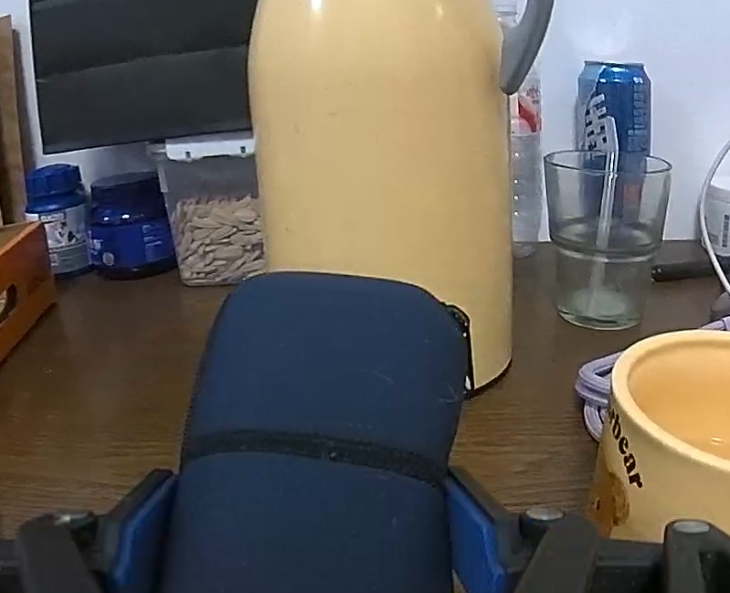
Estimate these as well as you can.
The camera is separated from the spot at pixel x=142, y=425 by 13.5 in.
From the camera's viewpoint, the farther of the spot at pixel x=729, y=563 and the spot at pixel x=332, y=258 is the spot at pixel x=332, y=258.
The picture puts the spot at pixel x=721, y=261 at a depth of 20.3 in.
